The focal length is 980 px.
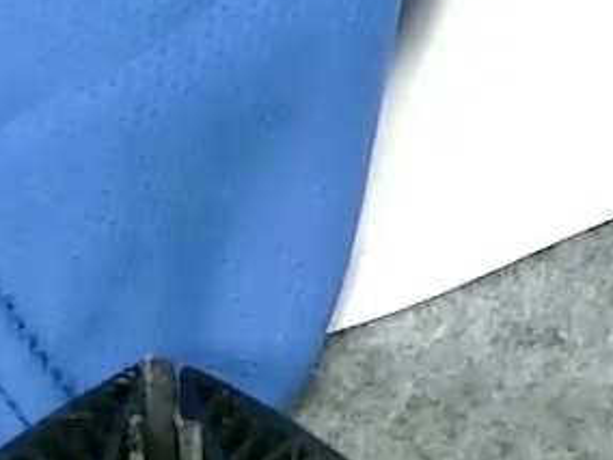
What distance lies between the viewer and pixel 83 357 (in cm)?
10.9

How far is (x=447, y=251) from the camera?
14.6 cm

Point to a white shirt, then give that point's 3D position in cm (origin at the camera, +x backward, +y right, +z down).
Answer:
(586, 48), at (-14.9, 4.1, -2.7)

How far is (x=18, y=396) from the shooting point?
10.6cm

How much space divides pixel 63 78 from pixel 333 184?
4.0cm

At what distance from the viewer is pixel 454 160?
0.15 m

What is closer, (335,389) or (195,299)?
(195,299)

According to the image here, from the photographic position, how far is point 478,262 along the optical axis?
0.15 meters

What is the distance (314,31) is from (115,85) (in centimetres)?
2.5

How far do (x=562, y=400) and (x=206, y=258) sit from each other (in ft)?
0.20

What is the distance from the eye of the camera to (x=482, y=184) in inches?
5.76

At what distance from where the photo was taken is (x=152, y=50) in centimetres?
10.4

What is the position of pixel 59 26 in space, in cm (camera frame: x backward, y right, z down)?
(-10.0, -2.6, -2.1)

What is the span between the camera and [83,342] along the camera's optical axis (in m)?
0.11

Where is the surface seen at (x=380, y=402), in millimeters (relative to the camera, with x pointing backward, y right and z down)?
(-145, 11, 25)

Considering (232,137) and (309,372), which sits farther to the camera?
(309,372)

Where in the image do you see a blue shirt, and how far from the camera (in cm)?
(48, 91), 10.1 cm
